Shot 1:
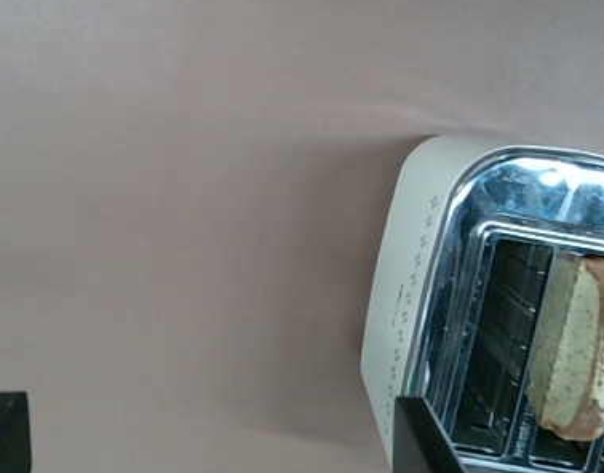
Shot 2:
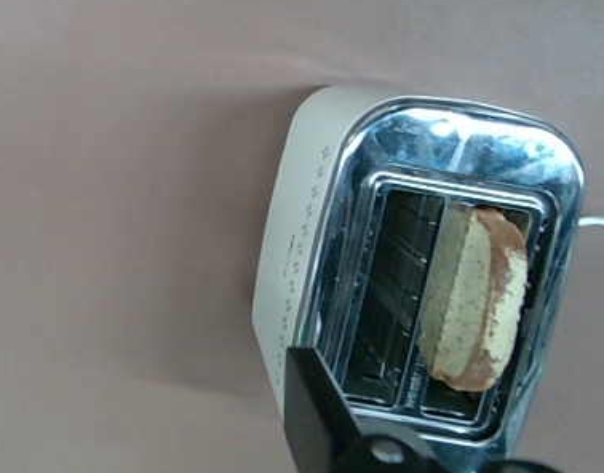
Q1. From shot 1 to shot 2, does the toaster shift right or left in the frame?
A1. Left.

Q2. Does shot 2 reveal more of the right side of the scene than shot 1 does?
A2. Yes.

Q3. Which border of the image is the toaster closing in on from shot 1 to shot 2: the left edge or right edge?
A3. Left edge.

